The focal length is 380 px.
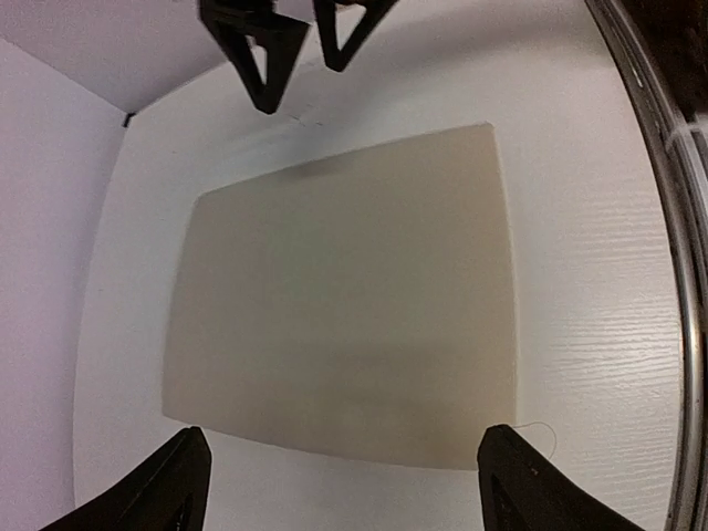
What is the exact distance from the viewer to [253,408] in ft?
0.95

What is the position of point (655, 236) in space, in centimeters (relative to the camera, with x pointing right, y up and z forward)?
(19.6, 1.5, 18.1)

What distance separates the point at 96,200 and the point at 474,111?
61.4cm

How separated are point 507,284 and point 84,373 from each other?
556 mm

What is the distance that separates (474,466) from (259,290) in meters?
0.22

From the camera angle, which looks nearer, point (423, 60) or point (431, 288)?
point (431, 288)

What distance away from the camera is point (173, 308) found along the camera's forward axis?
0.37 m

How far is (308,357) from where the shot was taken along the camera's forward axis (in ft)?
0.91

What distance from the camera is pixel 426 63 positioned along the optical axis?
0.30m

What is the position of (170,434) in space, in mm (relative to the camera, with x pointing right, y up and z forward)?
(-176, -179, 329)

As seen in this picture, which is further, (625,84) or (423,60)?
(423,60)

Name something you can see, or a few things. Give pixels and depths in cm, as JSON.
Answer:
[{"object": "folder", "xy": [344, 300], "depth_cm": 27.6}]

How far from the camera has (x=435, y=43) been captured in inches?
11.84

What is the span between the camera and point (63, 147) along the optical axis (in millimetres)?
501

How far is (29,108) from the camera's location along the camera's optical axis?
1.428ft

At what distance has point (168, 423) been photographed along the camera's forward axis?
33.5 centimetres

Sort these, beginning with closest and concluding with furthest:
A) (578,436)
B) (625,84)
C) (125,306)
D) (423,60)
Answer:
(578,436) < (625,84) < (423,60) < (125,306)

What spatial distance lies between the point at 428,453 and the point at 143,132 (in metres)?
0.60
